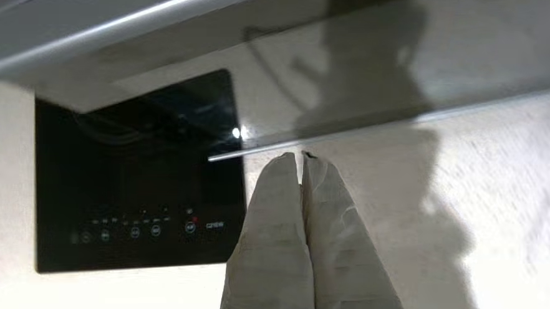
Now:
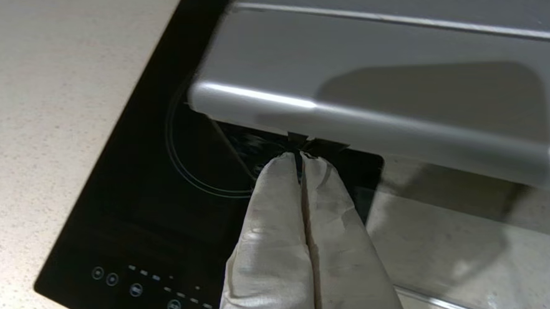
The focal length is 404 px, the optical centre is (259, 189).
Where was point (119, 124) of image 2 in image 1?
[41, 118]
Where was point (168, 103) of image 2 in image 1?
hidden
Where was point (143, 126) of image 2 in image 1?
[58, 111]
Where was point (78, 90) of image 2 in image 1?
out of view
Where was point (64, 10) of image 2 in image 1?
out of view
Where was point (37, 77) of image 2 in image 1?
out of view
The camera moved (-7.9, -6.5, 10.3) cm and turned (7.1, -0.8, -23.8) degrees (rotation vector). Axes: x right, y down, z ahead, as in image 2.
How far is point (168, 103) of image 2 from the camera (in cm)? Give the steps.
Match in image 1: hidden, so can't triangulate
Depth by eye ≈ 45.2 cm
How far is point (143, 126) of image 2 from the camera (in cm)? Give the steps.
Match in image 1: (58, 111)
Lens distortion: small
With the camera's turn undone = (58, 111) rotated by (-7.1, 0.8, 23.8) degrees = (107, 91)
Parallax in x = 107 - 143 = -36 px
Pixels from centre = 107 - 259 = -152 px
Depth = (focal length × move right - pixels from centre × move ahead) / parallax = (404 × (-7.9) - (-152) × 10.3) / (-36) = (-3191.6 - (-1565.6)) / (-36) = -1626 / (-36) = 45.2 cm
